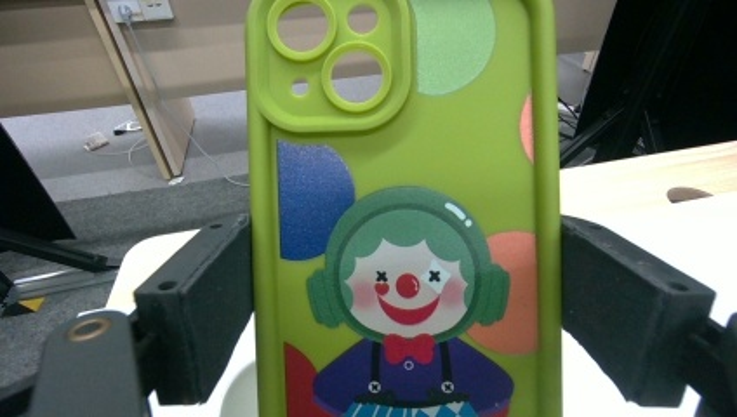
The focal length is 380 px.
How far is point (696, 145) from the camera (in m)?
1.125
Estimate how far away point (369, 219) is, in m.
0.089
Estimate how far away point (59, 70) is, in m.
1.197
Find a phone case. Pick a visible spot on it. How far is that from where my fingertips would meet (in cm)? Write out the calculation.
Where the fingertips would meet: pixel (400, 234), depth ≈ 11.4 cm
Phone case: pixel (402, 157), depth ≈ 9.0 cm
Forward = object depth - fingertip depth = 9.0 - 11.4 = -2.4 cm
Right of the fingertips ≈ -0.2 cm
Down from the fingertips ≈ -2.0 cm
Straight-line distance = sqrt(forward^2 + right^2 + down^2) = sqrt((-2.4)^2 + (-0.2)^2 + (-2.0)^2) = 3.1 cm
